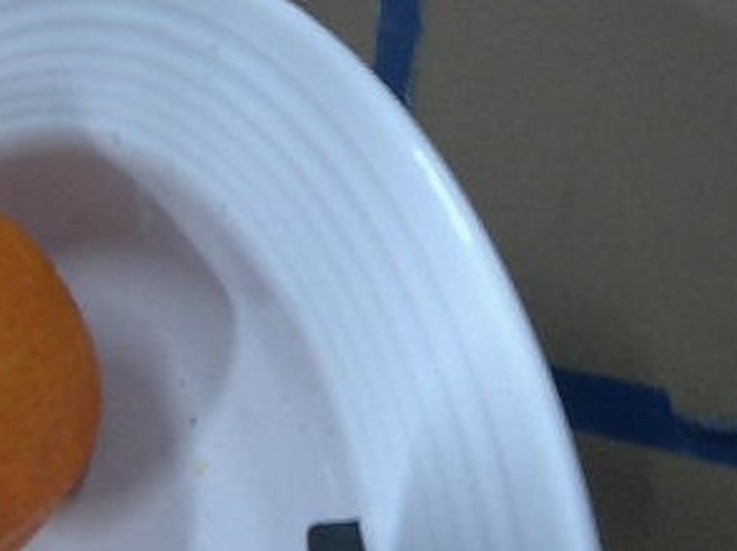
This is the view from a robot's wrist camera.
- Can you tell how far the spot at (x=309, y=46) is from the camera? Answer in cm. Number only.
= 14.1
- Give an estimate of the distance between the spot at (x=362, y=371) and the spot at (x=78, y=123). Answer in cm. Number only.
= 6.5
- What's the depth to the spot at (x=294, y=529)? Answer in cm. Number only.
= 16.8
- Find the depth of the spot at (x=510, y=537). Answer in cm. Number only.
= 12.1
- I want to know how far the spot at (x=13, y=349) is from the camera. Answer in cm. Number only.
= 17.3
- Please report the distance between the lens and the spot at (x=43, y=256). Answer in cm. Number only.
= 18.6
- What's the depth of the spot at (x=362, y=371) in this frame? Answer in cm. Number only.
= 13.3
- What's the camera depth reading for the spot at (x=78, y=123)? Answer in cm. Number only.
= 16.9
